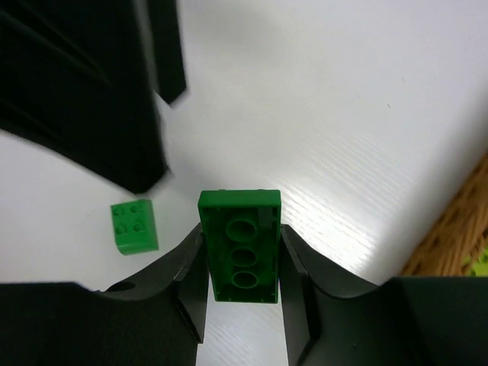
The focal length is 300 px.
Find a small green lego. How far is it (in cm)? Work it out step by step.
Position in the image: (133, 217)
Edge pixels: (130, 202), (138, 252)
Size in the image = √((138 − 130)² + (252 − 202)²) = 51 px
True size ≈ 4.6 cm
Depth = focal length × true size / size in the image = 300 × 4.6 / 51 = 27.1 cm
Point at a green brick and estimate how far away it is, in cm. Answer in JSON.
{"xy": [239, 220], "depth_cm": 11.5}
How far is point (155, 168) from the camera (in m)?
0.086
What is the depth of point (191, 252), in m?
0.103
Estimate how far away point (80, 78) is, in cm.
6.8
